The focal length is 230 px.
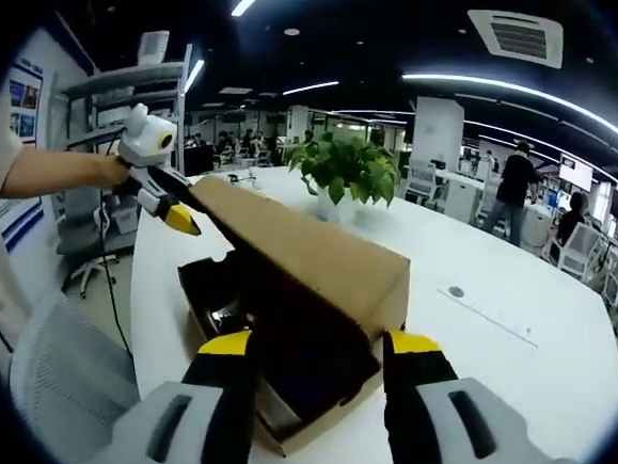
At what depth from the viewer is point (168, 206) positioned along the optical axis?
223mm

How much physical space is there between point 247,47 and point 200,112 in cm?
323.7

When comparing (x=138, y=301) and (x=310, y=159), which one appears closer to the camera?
(x=138, y=301)

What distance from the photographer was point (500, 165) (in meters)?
3.51

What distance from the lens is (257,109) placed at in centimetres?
596.6

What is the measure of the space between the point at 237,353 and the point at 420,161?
3607 millimetres

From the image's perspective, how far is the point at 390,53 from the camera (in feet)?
9.41

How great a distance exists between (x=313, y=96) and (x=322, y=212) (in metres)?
6.37

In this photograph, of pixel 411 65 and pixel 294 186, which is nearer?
pixel 294 186

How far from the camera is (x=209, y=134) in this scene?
584.2 centimetres

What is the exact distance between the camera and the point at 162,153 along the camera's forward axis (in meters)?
0.26

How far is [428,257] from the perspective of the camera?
557 millimetres

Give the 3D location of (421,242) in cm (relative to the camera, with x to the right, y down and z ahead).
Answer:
(35.0, 3.3, 64.2)

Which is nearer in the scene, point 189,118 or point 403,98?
point 403,98

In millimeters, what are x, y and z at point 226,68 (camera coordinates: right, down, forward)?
(-1930, -3759, 3922)

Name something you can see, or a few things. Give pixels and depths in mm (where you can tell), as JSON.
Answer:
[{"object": "lid", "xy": [307, 251]}, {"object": "potted plant", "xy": [346, 168], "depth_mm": 626}, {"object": "shoe box", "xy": [297, 383]}]

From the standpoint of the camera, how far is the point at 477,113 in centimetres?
393.2

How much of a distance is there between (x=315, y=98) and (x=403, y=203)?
6.11 meters
